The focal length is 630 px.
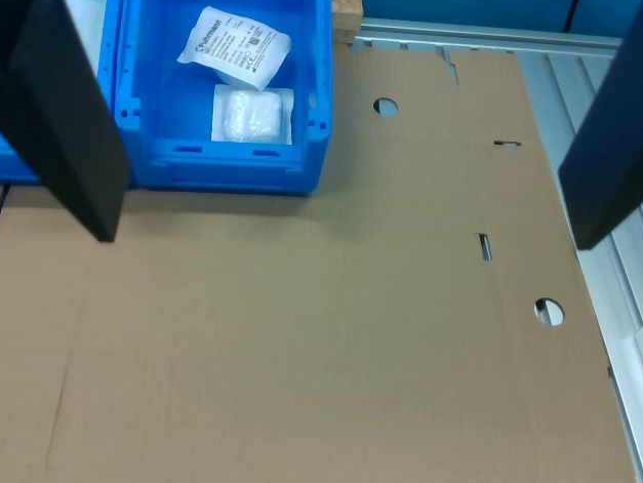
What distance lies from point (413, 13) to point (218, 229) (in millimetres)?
362

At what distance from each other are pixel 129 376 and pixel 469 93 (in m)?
0.43

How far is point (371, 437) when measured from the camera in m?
0.44

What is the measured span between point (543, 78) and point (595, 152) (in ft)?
2.03

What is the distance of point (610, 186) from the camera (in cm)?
10.2

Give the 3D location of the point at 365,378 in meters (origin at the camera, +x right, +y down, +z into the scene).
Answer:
(0.032, 0.100, 0.461)

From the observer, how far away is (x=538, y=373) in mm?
481

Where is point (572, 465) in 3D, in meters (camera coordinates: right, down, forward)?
(0.175, 0.156, 0.446)

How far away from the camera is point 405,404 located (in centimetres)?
45.4

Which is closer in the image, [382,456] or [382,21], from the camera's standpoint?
[382,456]

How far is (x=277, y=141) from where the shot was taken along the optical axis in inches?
21.19

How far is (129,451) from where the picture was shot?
0.41m

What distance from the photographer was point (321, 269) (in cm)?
50.8

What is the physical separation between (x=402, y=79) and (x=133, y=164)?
29.9 centimetres

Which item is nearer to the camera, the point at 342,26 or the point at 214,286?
the point at 214,286

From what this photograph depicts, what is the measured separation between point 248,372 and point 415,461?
13.0 centimetres

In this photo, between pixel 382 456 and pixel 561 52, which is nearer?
pixel 382 456

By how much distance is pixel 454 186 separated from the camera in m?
0.57

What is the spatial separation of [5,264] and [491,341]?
371 mm

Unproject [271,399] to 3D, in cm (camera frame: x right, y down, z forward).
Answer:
(-3.5, 11.1, 44.4)

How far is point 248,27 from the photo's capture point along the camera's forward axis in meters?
0.57
